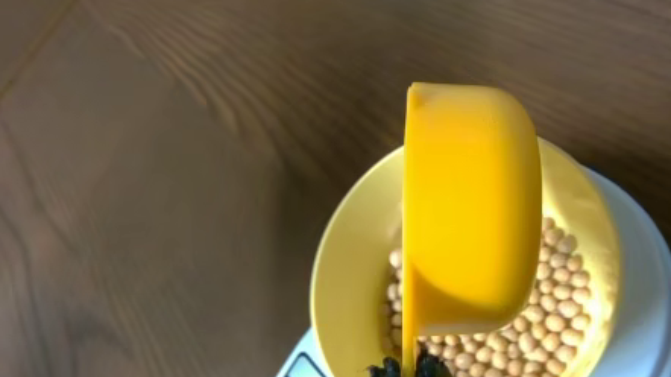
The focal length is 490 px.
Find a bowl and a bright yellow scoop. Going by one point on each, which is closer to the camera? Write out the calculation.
Bowl: pixel (362, 237), depth ~ 22.0 cm
Bright yellow scoop: pixel (472, 171), depth ~ 9.8 cm
Comparison: 9.8 < 22.0
Answer: bright yellow scoop
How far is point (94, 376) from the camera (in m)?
0.383
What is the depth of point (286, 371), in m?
0.277
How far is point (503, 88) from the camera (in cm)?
30.1
